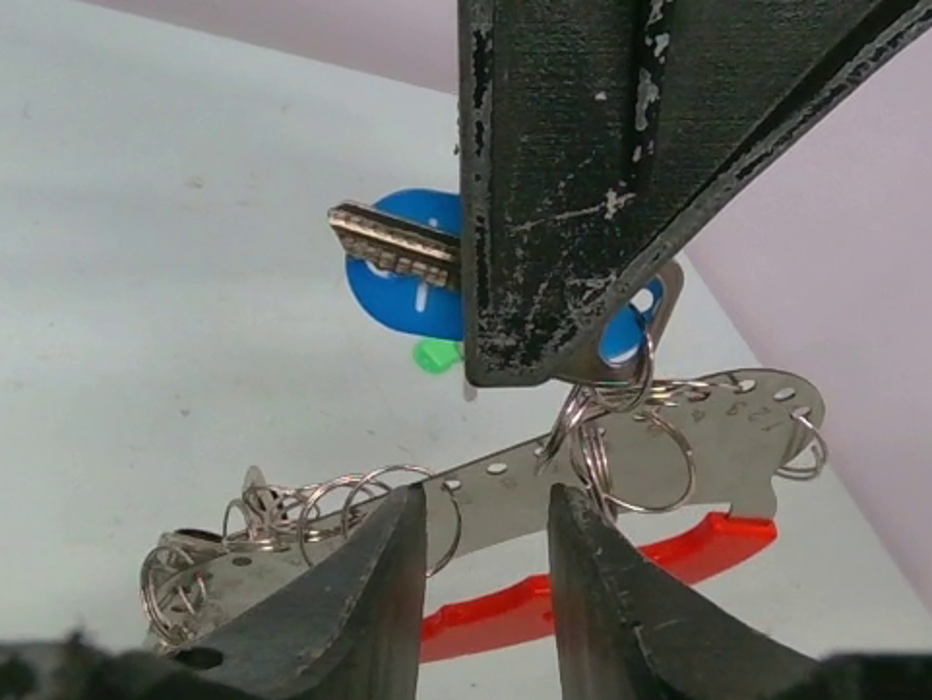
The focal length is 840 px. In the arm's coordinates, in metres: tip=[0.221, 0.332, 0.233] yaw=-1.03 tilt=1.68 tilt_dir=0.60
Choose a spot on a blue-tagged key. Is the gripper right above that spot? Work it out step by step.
Blue-tagged key: at (400, 233)
Spot straight below the gripper: (486, 502)
Offset right in the picture ≈ -0.035 m
Offset up in the picture ≈ 0.007 m
Picture right, in the arm's axes = (cos(yaw), sin(yaw)) = (cos(-1.03), sin(-1.03)) = (0.515, -0.857)
Picture up, in the arm's axes = (-sin(yaw), cos(yaw)) = (0.857, 0.515)
Move = offset right × picture right + offset up × picture up = -0.035 × (0.515, -0.857) + 0.007 × (0.857, 0.515) = (-0.012, 0.034) m
Goal = tip + move = (0.221, 0.332) + (-0.012, 0.034) = (0.209, 0.366) m
Length of the move = √((-0.012)² + 0.034²) = 0.036 m
Lined up (within 0.02 m)? 0.036 ≥ 0.02, so no
